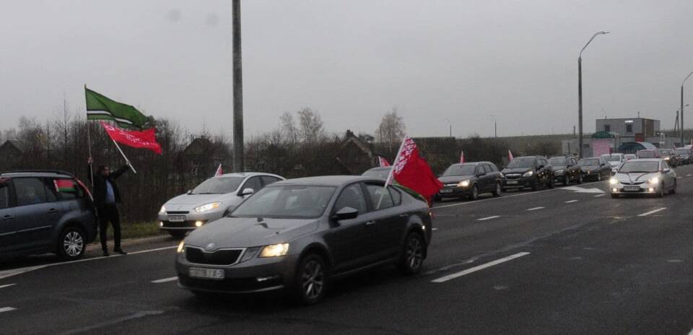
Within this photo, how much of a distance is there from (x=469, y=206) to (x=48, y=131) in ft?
46.2

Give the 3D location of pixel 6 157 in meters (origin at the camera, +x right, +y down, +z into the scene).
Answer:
(-8.90, -0.25, 18.34)

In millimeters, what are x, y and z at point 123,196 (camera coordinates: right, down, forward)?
(-6440, 843, 20219)

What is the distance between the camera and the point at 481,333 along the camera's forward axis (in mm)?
6617

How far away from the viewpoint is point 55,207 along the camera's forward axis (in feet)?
39.2

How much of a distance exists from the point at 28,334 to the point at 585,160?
4045cm

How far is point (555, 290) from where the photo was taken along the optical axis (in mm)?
8648

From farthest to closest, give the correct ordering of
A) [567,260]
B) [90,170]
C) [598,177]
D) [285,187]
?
[598,177]
[90,170]
[567,260]
[285,187]

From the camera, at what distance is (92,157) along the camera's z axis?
1977 centimetres

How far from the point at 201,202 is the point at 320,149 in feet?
50.6

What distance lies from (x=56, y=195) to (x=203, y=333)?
21.8ft

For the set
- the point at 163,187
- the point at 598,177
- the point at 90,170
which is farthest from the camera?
the point at 598,177

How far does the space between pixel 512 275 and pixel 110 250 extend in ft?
26.0

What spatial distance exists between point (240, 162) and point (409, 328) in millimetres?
12620

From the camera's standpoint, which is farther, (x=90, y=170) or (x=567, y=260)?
(x=90, y=170)

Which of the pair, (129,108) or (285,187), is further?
(129,108)

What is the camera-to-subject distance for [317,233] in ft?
26.2

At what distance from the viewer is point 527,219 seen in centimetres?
1888

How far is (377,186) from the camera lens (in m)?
9.57

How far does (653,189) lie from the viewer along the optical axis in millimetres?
25797

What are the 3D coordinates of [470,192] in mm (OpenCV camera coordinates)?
(5000, 1006, 28328)

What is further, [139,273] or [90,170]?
[90,170]

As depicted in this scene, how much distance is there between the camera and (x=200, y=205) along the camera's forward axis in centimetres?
1545
